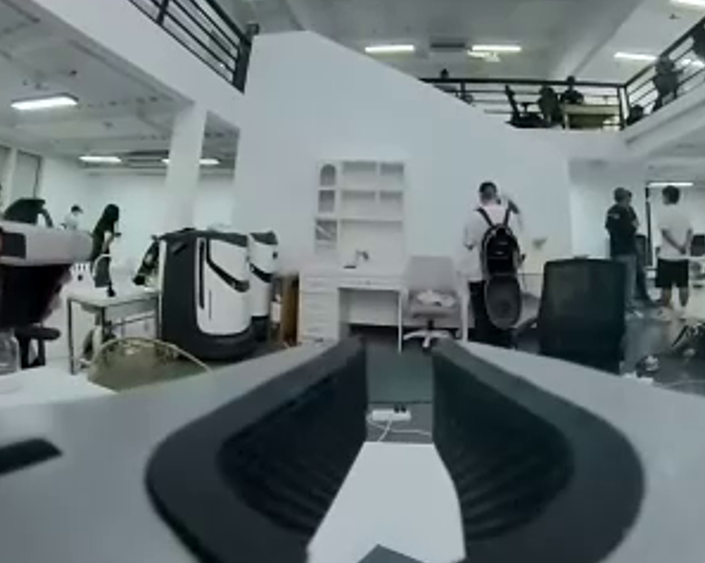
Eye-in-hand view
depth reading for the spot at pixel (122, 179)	6.98 m.
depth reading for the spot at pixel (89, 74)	2.97 m.
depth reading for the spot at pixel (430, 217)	3.76 m.
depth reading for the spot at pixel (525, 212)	3.59 m.
